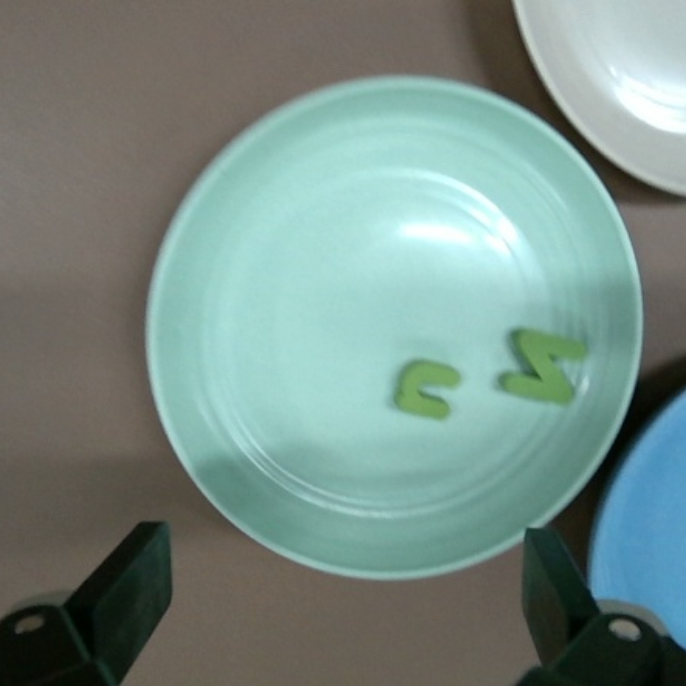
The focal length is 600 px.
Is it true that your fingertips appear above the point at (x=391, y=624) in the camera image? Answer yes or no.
Yes.

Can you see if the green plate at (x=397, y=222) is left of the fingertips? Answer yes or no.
No

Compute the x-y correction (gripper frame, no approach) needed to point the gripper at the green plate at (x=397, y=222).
It's 1.5cm to the right and 9.8cm up.

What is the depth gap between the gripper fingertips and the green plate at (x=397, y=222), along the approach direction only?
9.0cm ahead.

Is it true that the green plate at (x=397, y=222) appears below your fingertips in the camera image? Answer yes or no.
No.

